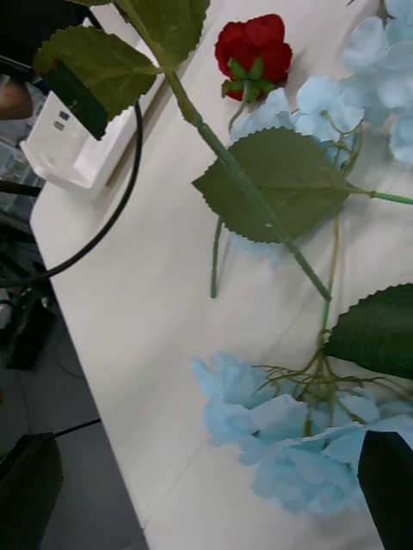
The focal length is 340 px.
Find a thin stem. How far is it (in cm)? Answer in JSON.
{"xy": [247, 84], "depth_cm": 37.8}
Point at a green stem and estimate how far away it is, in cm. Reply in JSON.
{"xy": [214, 293], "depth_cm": 36.4}
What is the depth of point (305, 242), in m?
0.31
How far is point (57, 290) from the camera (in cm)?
67.2
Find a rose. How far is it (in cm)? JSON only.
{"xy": [261, 52], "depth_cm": 36.5}
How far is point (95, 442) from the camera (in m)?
1.65
